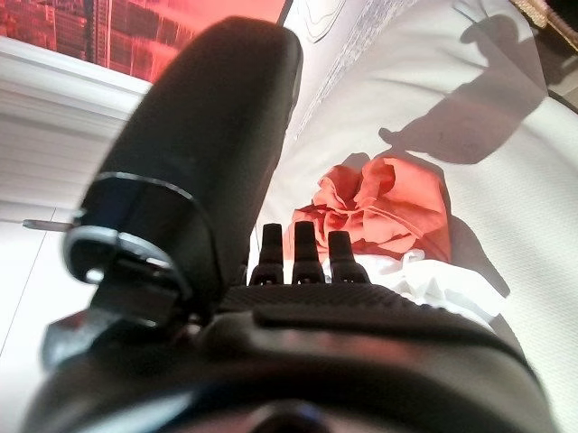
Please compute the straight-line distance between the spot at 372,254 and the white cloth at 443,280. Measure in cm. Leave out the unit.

7.4

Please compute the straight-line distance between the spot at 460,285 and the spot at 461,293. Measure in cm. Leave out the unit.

0.8

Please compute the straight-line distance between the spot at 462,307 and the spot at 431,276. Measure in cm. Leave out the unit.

3.9

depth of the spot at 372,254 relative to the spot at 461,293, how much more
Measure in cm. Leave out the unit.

5.9

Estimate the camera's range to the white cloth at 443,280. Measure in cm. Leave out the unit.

26.2

